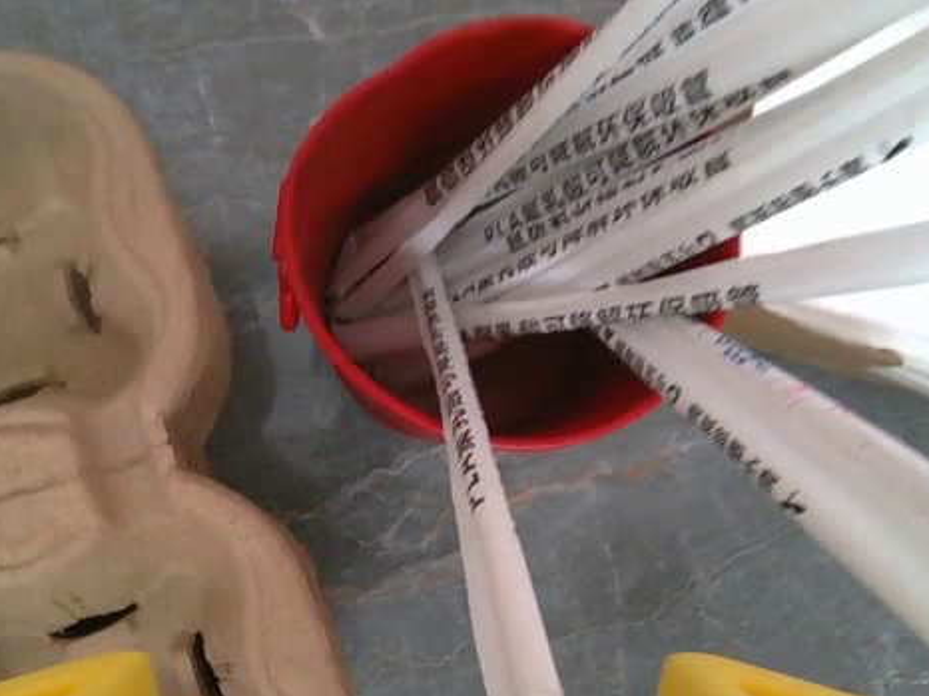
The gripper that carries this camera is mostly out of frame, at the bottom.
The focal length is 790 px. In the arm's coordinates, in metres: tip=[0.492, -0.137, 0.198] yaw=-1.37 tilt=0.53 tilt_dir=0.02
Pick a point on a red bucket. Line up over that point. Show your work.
Red bucket: pixel (385, 138)
Where the gripper would land: (357, 537)
Offset right in the image ≈ 0.004 m
Offset up in the image ≈ 0.105 m
Image right, in the arm's axes = (cos(yaw), sin(yaw)) = (cos(-1.37), sin(-1.37)) = (0.199, -0.980)
Image up, in the arm's axes = (-sin(yaw), cos(yaw)) = (0.980, 0.199)
Move = offset right · image right + offset up · image up = 0.004 · (0.199, -0.980) + 0.105 · (0.980, 0.199) = (0.104, 0.017) m
New position = tip + move = (0.492, -0.137) + (0.104, 0.017) = (0.596, -0.120) m
Length of the move = √(0.104² + 0.017²) = 0.105 m
Lined up before moving (within 0.02 m)? 0.105 ≥ 0.02, so no
